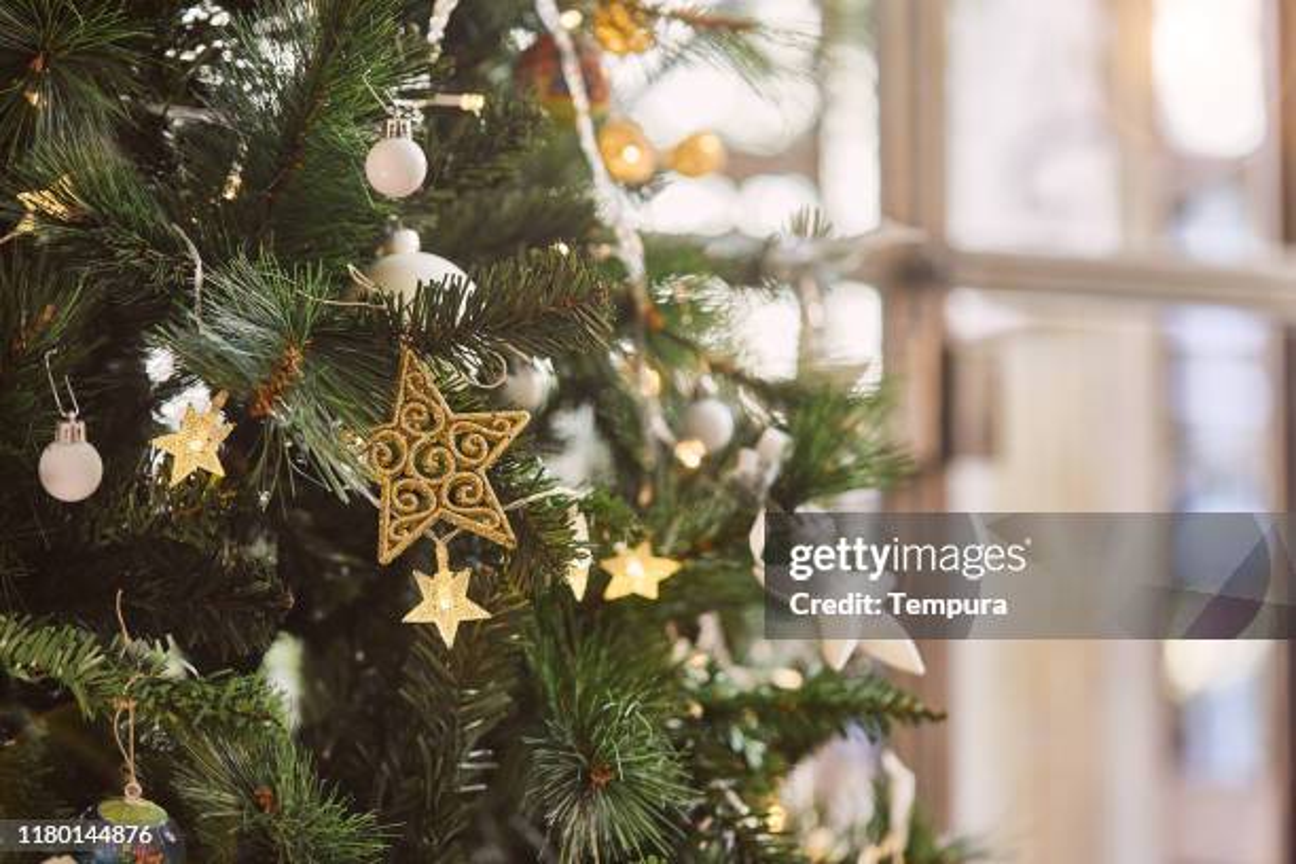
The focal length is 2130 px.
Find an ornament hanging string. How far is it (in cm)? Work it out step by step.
Location: (130, 718)
Edge pixels: (119, 589), (132, 803)
Apparent span = √((132 − 119)² + (803 − 589)²) = 214 px
Real span ≈ 10.5 cm
Depth = focal length × real span ÷ apparent span = 2130 × 10.5 ÷ 214 = 104.5 cm
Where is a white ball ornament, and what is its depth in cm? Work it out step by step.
Location: (411, 267)
Edge pixels: (373, 263), (466, 274)
Apparent span = √((466 − 373)² + (274 − 263)²) = 94 px
Real span ≈ 4.7 cm
Depth = focal length × real span ÷ apparent span = 2130 × 4.7 ÷ 94 = 106.5 cm
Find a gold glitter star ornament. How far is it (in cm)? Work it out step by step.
Location: (437, 464)
Edge pixels: (407, 348), (441, 522)
Apparent span = √((441 − 407)² + (522 − 348)²) = 177 px
Real span ≈ 8.5 cm
Depth = focal length × real span ÷ apparent span = 2130 × 8.5 ÷ 177 = 102.3 cm
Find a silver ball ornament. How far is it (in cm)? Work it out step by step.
Location: (70, 464)
Edge pixels: (68, 416), (70, 502)
Apparent span = √((70 − 68)² + (502 − 416)²) = 86 px
Real span ≈ 4.2 cm
Depth = focal length × real span ÷ apparent span = 2130 × 4.2 ÷ 86 = 104.0 cm
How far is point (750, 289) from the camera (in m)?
1.40
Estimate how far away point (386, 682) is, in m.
1.27
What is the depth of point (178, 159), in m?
1.11
